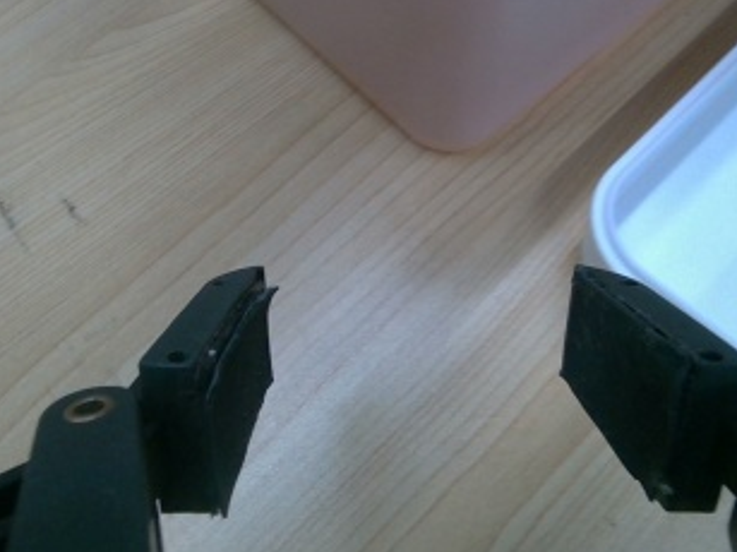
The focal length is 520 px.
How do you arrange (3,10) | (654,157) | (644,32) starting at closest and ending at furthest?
(654,157)
(644,32)
(3,10)

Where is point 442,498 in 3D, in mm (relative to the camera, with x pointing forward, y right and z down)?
(154, 22, 66)

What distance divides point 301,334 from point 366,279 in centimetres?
2.9

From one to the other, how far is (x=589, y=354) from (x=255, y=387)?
0.198ft

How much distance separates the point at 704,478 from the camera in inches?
2.89

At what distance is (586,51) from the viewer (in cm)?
19.7

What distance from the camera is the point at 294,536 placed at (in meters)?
0.153

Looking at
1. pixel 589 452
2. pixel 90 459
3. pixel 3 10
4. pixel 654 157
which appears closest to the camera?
pixel 90 459

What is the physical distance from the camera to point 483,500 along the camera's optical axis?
0.153m

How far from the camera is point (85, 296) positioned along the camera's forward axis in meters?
0.184

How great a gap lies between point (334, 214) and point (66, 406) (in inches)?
5.11

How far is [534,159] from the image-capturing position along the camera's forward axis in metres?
0.191

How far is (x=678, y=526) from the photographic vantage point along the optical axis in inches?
5.81

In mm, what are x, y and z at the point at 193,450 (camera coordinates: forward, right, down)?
(72, -24, 24)

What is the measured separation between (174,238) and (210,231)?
0.53 inches

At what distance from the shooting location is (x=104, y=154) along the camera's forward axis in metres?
0.204

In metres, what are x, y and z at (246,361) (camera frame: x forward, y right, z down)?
(0.088, -0.021, 0.014)

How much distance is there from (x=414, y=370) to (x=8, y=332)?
14.2 centimetres

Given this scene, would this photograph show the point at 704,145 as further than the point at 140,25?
No

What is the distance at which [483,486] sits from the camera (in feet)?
0.507

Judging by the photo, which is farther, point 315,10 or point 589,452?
point 315,10

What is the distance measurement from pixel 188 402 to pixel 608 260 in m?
0.122

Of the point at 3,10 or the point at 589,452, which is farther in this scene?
the point at 3,10
